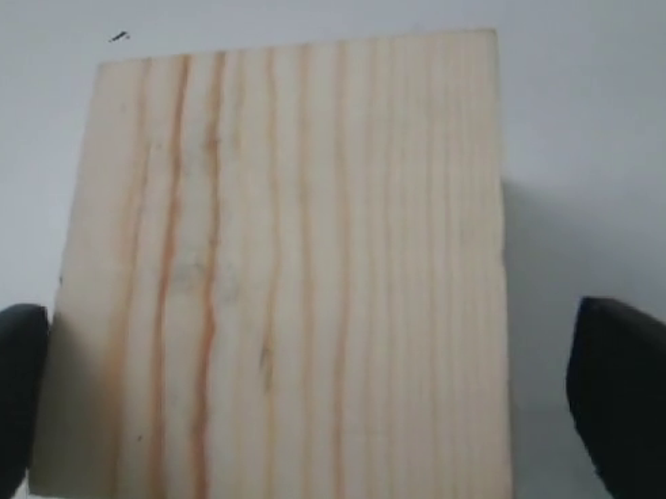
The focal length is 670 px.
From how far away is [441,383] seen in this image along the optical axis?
0.09 m

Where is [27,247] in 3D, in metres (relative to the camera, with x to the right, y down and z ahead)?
(-0.101, -0.001, 0.219)

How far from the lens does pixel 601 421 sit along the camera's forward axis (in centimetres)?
11.0

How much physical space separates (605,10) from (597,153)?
44 mm

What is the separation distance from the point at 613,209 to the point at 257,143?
0.11 metres

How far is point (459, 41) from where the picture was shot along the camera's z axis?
102mm

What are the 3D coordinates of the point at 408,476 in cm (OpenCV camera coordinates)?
(1.0, 2.9, 9.1)

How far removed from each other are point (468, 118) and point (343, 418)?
0.05 metres

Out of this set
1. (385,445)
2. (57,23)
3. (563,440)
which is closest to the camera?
(385,445)

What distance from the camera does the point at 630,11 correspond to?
0.19 m

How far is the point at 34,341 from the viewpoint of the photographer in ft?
0.34

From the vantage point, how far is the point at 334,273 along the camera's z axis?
99 mm

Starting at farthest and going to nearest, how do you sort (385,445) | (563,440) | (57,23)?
(57,23) → (563,440) → (385,445)

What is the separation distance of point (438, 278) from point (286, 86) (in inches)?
1.55

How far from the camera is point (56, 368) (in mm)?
104

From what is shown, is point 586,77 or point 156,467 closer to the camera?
point 156,467

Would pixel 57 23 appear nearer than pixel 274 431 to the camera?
No

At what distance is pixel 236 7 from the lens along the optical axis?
0.725 ft

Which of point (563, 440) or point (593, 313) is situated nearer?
point (593, 313)

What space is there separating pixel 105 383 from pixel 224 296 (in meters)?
0.02

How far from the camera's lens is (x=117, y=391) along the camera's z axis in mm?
102

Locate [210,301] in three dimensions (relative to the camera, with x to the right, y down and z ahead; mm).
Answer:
(-19, 8, 102)
